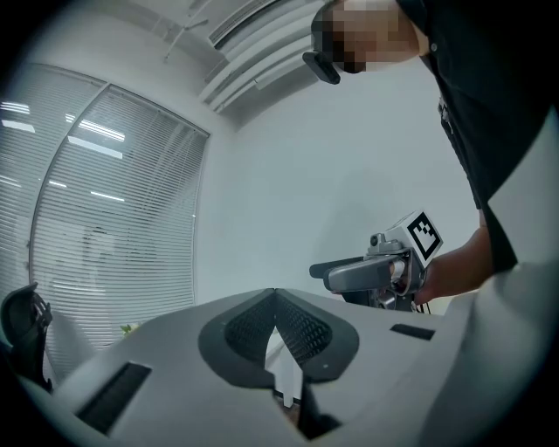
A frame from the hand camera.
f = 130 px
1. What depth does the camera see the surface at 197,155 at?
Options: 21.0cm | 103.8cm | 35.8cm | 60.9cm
103.8cm
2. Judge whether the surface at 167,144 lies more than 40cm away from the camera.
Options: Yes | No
Yes
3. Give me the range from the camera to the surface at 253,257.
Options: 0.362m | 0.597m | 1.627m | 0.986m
0.986m
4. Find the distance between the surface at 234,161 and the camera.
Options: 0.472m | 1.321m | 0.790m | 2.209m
1.321m
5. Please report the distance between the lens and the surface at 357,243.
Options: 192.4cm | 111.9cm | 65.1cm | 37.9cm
65.1cm
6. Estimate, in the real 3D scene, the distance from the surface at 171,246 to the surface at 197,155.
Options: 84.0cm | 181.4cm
84.0cm
